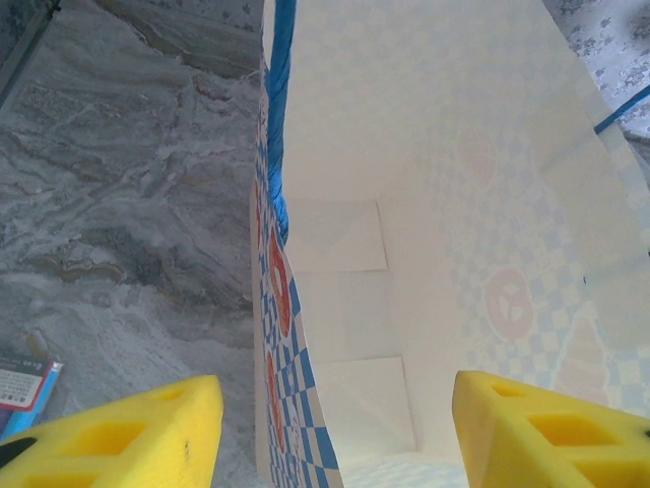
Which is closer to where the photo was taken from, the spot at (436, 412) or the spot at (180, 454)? The spot at (180, 454).
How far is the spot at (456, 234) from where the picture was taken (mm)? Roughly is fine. Roughly 348 mm.
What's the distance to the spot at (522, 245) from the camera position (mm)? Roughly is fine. Roughly 278 mm.
